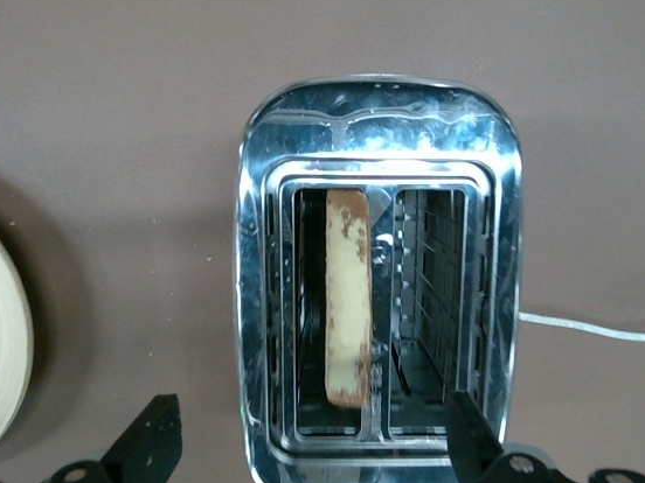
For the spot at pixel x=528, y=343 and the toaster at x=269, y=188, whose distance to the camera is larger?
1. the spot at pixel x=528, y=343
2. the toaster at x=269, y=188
1
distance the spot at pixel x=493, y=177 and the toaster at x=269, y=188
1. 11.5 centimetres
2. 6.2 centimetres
1
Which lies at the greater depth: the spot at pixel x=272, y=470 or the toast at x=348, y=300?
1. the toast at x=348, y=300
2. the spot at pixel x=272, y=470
2
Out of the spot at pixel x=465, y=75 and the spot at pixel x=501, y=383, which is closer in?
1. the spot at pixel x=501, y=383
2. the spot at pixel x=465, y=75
1
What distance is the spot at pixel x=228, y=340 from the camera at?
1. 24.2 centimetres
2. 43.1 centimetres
2
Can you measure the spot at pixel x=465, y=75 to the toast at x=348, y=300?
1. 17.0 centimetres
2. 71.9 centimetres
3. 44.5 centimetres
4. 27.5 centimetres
4
